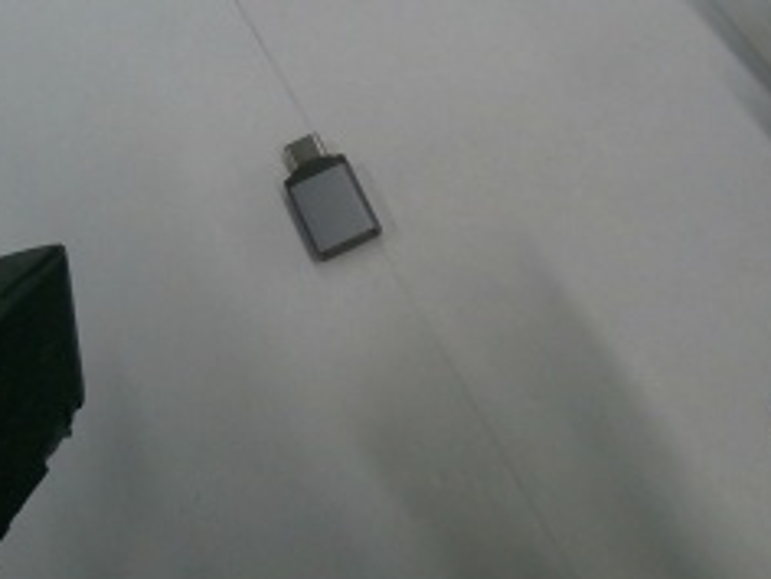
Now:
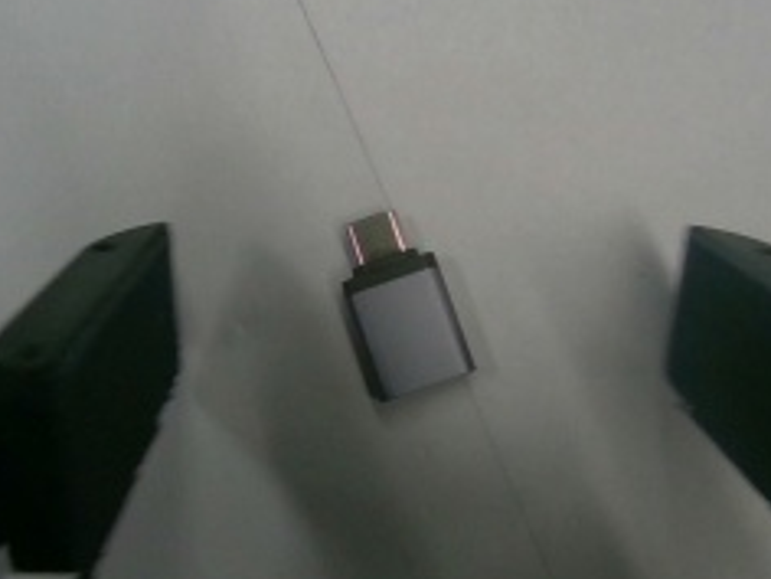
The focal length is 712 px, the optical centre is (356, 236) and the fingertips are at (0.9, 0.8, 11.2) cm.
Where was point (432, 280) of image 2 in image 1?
[343, 171]
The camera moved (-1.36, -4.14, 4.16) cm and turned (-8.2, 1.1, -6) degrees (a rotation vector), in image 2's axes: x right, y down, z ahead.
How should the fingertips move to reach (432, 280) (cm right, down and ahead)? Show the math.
Match in image 1: (343, 171)
Lens distortion: small
With the camera's turn undone = (343, 171) rotated by (8.2, -1.1, 6) degrees = (341, 65)
Disparity in y = 65 − 280 = -215 px
Pixels from centre = 65 − 236 = -171 px
Depth = (focal length × move down − pixels from centre × move ahead) / disparity = (712 × (-4.14) − (-171) × 4.16) / (-215) = (-2947.68 − (-711.36)) / (-215) = -2236.32 / (-215) = 10.4 cm
Right of the camera = (x − centre x) × depth / focal length = (432 − 356) × 10.4 / 712 = 1.1 cm
Down from the camera = (y − centre y) × depth / focal length = (280 − 236) × 10.4 / 712 = 0.6 cm
From the fingertips = (right, down, depth) − fingertips = (1.1, 0.6, 10.4) − (0.9, 0.8, 11.2) = (0.2, -0.2, -0.8) cm
Would the fingertips close on that exact spot? yes
